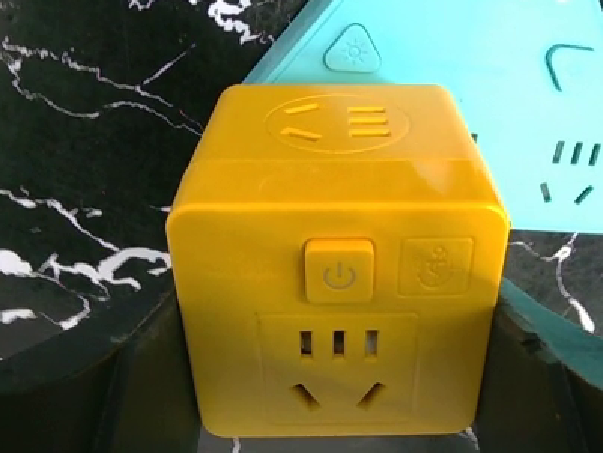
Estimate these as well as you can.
Please report the distance between the lens and the yellow cube plug at <336, 267>. 0.100 m
is the spot at <462, 18> further away than 0.064 m from cam yes
Camera distance of the spot at <181, 441>? 0.115 m
Need the closer of the spot at <558, 340> and the spot at <5, 11> to the camera. the spot at <558, 340>
What depth does the camera see the spot at <230, 134> at? 0.118 m
Camera-wise, the spot at <8, 283> or the spot at <551, 68>, which is closer? the spot at <551, 68>
Q: distance between the spot at <8, 283> and the yellow cube plug at <336, 267>? 0.160 m
